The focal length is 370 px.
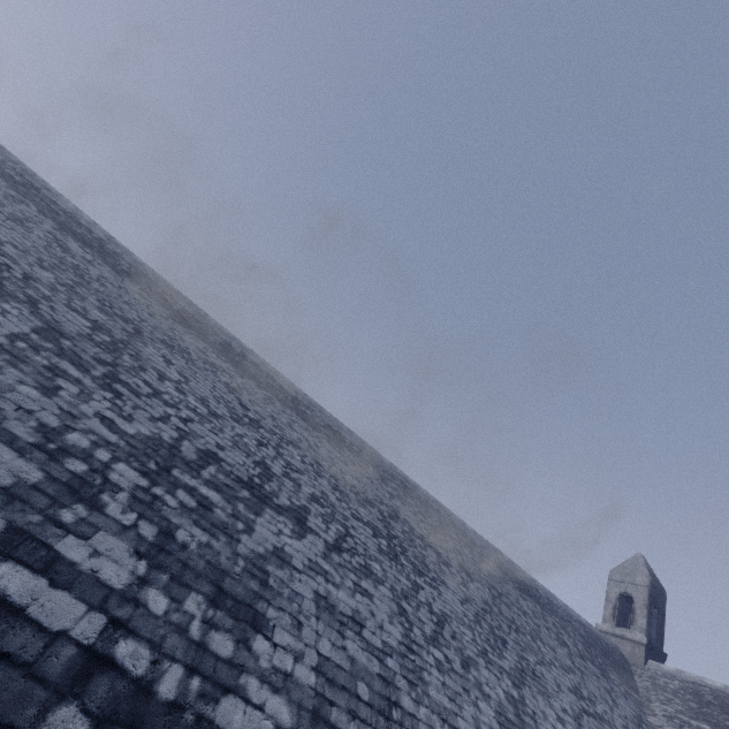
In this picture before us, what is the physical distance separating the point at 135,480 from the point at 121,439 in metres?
0.77

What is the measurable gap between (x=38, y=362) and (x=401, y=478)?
9.76m

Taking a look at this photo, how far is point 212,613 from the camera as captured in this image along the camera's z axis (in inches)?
171

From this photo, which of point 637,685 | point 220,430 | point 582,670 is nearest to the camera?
point 220,430

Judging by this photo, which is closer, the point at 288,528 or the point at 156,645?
the point at 156,645

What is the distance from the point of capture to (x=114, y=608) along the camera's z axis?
370cm

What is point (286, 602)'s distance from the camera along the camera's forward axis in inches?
204

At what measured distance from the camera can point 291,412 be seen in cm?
1042

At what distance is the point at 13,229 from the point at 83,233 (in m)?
2.25

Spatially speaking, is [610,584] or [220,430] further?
[610,584]

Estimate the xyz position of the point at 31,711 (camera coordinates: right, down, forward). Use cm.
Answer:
(-254, 265, 281)

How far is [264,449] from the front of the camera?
789cm

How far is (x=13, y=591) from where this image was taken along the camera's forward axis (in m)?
3.27

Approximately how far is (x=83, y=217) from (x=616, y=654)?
74.4 ft

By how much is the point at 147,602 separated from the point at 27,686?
1.11 meters

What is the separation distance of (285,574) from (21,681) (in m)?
3.13

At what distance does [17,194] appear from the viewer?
29.4 feet

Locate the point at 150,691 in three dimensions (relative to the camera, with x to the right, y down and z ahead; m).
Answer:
(-1.99, 3.03, 3.41)

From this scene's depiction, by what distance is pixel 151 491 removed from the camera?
16.6 ft

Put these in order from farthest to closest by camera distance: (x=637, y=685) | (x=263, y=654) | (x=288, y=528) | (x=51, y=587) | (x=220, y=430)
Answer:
(x=637, y=685) > (x=220, y=430) > (x=288, y=528) > (x=263, y=654) > (x=51, y=587)

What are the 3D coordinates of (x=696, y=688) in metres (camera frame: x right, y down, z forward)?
(10.69, 10.46, 11.98)

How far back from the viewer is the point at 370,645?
5675 millimetres

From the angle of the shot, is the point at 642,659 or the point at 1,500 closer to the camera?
the point at 1,500
